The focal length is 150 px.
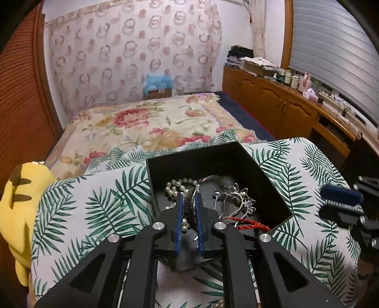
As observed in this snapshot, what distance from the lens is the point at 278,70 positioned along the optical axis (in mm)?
1233

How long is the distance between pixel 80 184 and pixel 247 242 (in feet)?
0.834

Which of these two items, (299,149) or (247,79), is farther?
(247,79)

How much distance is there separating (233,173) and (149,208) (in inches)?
5.12

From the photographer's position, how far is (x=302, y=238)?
14.1 cm

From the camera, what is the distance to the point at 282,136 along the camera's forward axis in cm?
123.7

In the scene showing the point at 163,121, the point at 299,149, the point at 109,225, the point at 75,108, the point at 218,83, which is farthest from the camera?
the point at 218,83

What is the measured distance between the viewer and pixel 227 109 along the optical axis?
1.078 metres

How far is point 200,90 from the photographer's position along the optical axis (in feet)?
6.279

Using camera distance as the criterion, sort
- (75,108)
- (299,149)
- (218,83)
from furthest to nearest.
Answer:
(218,83) > (75,108) > (299,149)

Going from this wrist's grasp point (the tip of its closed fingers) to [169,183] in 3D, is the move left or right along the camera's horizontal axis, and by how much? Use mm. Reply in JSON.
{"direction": "left", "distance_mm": 26}

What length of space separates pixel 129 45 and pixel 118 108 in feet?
3.133

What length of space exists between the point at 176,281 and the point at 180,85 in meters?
2.053

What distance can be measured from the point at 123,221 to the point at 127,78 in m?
1.885

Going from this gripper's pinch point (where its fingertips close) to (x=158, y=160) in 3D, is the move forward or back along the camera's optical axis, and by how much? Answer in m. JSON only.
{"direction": "forward", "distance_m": 0.040}

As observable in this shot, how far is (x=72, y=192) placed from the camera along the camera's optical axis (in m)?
0.184

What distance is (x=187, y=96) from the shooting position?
120.4 centimetres

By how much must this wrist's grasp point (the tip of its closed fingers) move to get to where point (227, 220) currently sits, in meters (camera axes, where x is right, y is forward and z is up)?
(0.047, 0.036, -0.039)

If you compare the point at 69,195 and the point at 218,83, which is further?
the point at 218,83

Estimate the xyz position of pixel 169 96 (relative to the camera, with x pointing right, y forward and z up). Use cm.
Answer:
(-24.8, 163.4, 78.8)

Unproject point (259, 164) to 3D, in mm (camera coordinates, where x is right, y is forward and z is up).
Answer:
(128, 245, -5)

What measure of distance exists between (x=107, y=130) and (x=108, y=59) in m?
1.192

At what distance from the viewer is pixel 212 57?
5.323ft

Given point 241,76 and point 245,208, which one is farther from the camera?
point 241,76

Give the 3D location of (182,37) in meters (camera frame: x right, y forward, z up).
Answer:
(-0.092, 1.352, 1.569)

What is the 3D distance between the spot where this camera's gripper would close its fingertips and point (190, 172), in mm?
74

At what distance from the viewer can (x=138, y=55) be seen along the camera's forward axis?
1.357m
